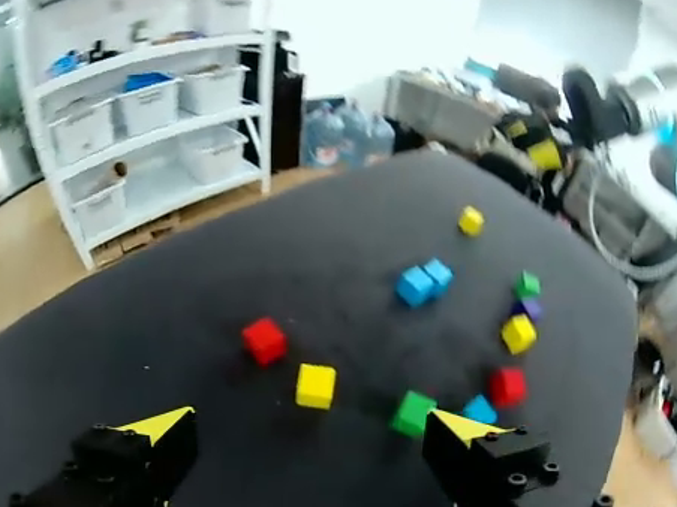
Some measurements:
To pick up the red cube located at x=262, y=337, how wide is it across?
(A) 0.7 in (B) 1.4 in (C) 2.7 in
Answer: (B)
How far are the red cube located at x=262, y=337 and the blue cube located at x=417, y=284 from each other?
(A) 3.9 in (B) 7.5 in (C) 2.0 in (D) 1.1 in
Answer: (B)
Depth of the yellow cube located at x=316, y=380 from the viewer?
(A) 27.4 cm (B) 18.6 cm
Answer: (A)
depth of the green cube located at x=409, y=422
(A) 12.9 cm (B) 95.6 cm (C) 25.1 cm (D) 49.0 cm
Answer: (C)
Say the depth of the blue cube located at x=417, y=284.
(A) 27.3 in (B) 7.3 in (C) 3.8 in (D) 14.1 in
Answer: (D)
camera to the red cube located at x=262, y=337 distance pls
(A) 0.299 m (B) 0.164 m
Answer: (A)
